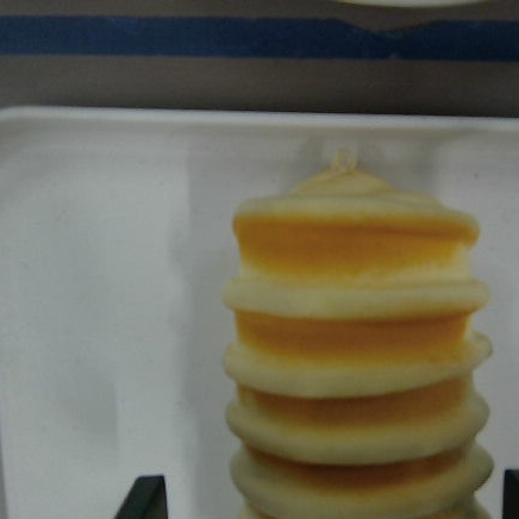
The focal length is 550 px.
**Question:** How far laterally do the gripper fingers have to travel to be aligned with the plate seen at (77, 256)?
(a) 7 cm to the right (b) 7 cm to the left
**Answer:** b

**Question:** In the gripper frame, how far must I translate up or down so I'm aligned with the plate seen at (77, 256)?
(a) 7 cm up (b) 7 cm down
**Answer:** a

